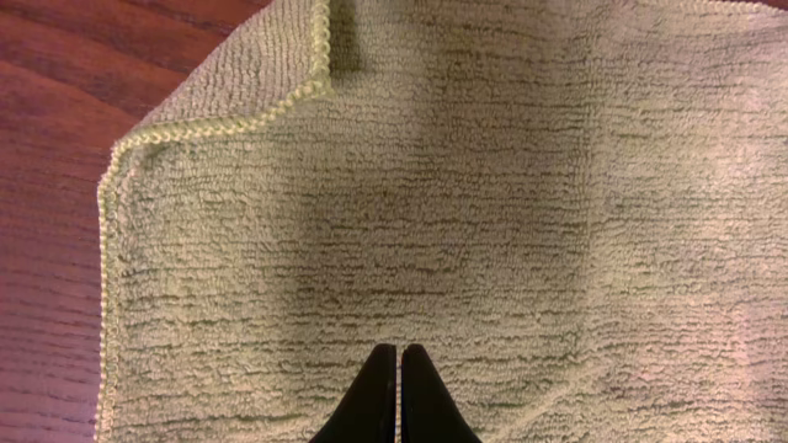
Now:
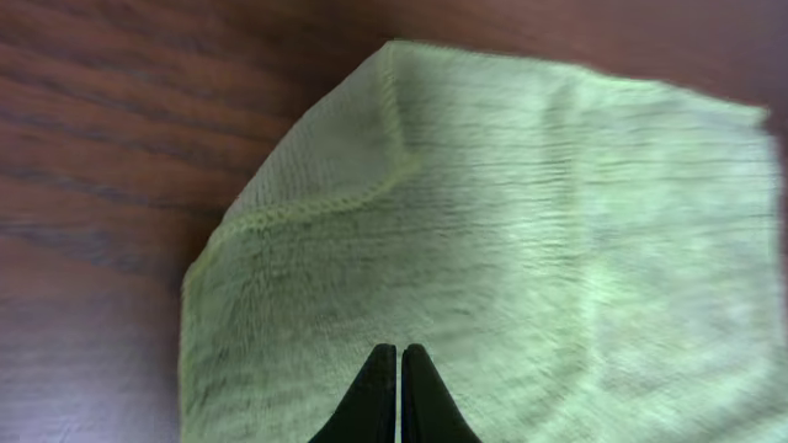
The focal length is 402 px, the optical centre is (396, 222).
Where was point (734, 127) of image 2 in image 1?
out of view
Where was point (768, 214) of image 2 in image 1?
out of view
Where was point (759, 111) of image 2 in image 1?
out of view
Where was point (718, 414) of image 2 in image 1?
out of view
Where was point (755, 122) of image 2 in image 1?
out of view
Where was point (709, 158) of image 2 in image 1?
out of view
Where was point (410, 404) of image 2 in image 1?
on the gripper
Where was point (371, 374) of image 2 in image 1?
on the gripper
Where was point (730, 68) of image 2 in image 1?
out of view
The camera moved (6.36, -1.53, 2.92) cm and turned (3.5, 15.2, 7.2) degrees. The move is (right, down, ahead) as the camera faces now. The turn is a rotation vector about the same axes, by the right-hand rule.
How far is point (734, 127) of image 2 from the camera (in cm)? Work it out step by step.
Match in image 1: out of view, so can't triangulate
Depth by eye: about 21.4 cm
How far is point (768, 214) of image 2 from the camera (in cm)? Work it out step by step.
Match in image 1: out of view, so can't triangulate
Depth by eye: about 22.2 cm
